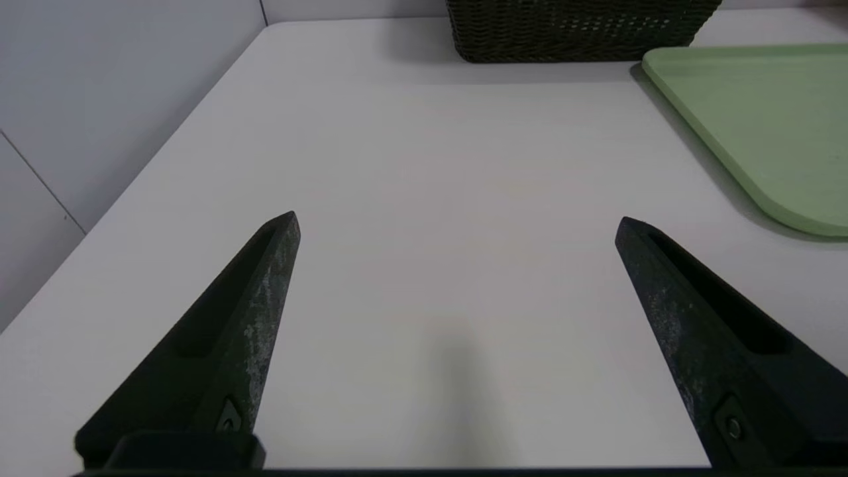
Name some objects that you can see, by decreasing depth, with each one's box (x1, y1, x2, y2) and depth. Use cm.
black wicker basket: [447, 0, 721, 63], 41.4 cm
green tray: [643, 44, 848, 237], 34.1 cm

